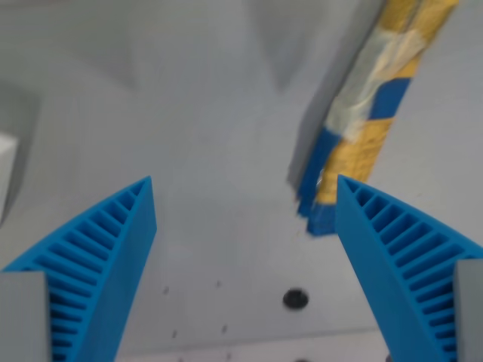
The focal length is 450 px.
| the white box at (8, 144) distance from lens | 10.8 inches |
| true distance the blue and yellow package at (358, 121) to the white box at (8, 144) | 8.0 inches |
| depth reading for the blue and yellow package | 9.4 inches |
